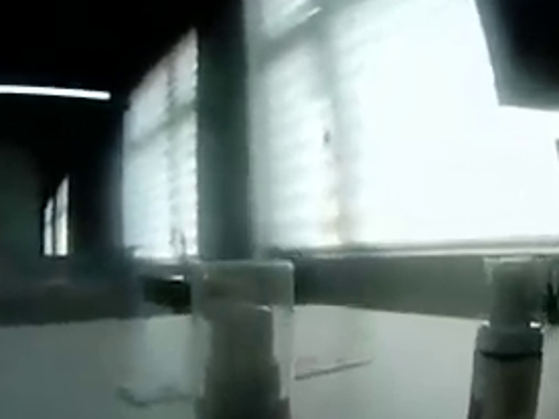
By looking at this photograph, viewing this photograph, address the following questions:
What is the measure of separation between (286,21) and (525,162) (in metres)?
1.536

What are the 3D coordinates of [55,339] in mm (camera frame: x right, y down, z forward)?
(-391, 217, 657)

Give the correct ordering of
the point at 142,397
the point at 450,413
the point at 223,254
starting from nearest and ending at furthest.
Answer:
the point at 450,413 → the point at 142,397 → the point at 223,254

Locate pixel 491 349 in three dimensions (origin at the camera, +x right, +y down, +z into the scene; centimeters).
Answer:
(9.1, 5.4, 16.0)

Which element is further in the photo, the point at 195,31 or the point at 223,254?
the point at 195,31

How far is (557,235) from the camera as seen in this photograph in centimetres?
110.7

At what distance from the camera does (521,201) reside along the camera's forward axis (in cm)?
121.5

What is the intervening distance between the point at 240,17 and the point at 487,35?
7.034 feet

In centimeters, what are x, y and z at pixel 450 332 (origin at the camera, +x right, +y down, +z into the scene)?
(30.3, 20.1, 68.8)

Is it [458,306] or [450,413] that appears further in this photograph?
[458,306]

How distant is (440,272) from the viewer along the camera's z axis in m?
1.429

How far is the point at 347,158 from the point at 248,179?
2.497 ft

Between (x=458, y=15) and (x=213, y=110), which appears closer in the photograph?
(x=458, y=15)

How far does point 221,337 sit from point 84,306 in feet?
3.276

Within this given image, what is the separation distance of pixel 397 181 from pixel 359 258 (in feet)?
1.160

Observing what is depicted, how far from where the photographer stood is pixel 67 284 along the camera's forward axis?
0.951 metres

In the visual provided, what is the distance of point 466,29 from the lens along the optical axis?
53.92 inches

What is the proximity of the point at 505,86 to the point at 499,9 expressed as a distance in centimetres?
18.7

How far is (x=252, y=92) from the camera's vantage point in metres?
2.474

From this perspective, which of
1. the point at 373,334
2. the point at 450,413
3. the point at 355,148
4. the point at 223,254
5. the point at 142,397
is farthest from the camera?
the point at 223,254

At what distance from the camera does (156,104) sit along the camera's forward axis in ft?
11.634

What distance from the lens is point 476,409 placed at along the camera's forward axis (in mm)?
163

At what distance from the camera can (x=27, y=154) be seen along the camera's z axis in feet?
11.676
